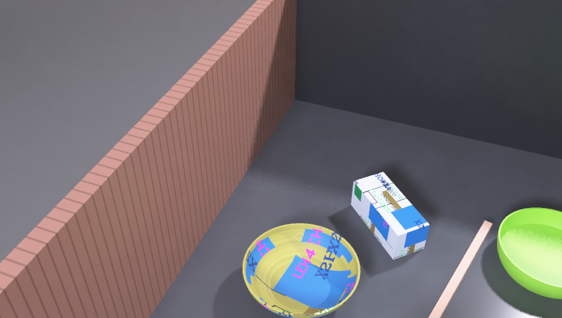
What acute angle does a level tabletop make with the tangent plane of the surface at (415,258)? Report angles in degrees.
around 0 degrees
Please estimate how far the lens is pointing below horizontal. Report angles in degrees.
around 40 degrees
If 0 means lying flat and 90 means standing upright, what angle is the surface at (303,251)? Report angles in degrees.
around 38 degrees
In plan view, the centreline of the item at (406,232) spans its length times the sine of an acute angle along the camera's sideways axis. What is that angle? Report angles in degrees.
around 24 degrees
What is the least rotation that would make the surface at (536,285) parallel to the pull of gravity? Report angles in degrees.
around 10 degrees
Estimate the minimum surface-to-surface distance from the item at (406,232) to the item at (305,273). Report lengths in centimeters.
around 6 centimetres
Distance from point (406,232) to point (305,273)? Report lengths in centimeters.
around 13 centimetres
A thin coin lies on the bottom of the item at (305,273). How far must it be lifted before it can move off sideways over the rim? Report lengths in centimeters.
around 3 centimetres
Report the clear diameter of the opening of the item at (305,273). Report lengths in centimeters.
around 13 centimetres
